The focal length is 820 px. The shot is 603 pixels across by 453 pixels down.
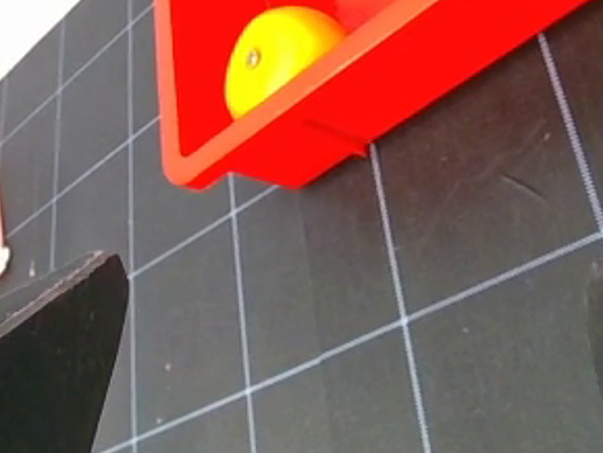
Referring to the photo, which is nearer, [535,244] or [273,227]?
[535,244]

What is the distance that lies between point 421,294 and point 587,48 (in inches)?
5.16

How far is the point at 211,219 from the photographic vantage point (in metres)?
0.503

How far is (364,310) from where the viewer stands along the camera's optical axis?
0.394m

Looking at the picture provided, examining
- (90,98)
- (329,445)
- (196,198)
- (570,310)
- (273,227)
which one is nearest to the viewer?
(570,310)

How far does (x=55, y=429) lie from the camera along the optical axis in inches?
4.84

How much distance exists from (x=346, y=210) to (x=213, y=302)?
0.356ft

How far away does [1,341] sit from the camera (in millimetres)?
105

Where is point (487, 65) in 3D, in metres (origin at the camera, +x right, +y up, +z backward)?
(0.086, 0.074, -0.367)

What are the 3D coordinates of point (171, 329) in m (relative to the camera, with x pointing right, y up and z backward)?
(-0.078, -0.062, -0.504)

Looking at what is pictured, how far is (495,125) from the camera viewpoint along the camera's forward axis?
1.192ft

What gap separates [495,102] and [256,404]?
0.649 ft

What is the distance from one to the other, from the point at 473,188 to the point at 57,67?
0.477 metres

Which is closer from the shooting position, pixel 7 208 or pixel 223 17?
pixel 223 17

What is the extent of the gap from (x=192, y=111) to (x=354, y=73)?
0.114 m

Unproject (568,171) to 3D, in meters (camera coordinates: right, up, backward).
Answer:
(0.111, 0.023, -0.331)

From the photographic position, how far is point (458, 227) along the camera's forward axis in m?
0.365

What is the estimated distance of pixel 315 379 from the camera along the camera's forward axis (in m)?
0.407

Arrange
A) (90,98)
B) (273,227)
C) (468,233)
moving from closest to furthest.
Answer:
1. (468,233)
2. (273,227)
3. (90,98)

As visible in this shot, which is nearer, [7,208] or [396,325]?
[396,325]

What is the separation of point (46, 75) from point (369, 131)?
0.434 m

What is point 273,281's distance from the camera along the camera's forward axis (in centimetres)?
44.7

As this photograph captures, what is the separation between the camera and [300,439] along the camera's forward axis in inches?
15.90
